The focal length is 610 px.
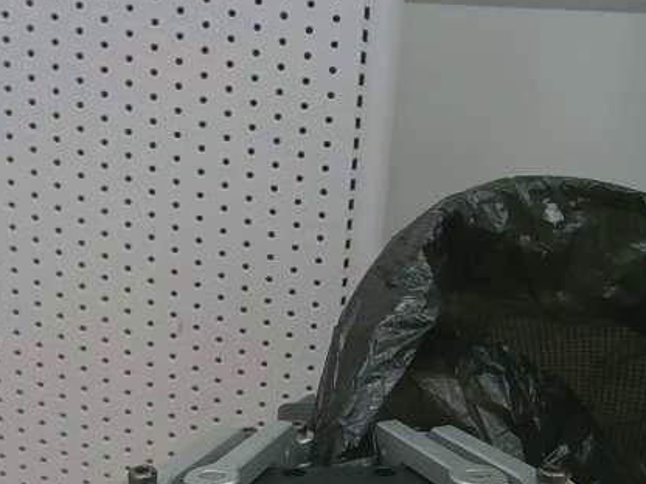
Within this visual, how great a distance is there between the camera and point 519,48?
90.2 cm

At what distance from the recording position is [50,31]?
0.410 metres

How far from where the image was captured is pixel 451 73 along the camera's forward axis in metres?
0.912

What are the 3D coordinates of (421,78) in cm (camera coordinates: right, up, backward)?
(14.3, 23.9, -91.4)

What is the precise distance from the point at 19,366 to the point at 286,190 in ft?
0.808

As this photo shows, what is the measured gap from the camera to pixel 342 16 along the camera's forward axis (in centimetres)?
40.3

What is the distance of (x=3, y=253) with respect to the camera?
43.6 cm

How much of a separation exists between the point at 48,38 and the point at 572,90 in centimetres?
74.3

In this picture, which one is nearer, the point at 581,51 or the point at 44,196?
the point at 44,196

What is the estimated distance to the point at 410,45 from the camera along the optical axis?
896 millimetres

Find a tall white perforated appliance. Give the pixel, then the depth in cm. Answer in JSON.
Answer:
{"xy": [75, 203], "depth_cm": 42.9}

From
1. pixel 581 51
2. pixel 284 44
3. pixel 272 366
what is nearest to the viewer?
pixel 284 44

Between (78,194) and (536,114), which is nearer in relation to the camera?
(78,194)

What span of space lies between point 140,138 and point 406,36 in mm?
575

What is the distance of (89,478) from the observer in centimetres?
46.3

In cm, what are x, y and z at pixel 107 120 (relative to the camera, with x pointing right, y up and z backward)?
(-14.8, 8.4, -41.8)

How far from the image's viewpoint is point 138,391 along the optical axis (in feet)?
1.477

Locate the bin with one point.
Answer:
(572,343)

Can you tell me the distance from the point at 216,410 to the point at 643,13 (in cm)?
81.9
